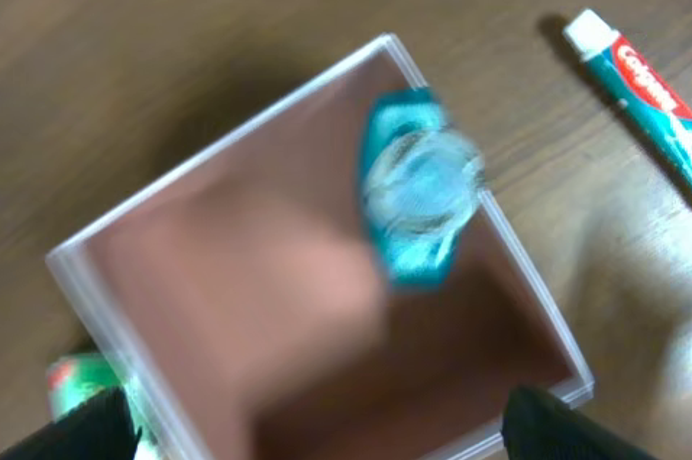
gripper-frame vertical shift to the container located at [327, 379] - 0.15 meters down.
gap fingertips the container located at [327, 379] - 0.23 meters.
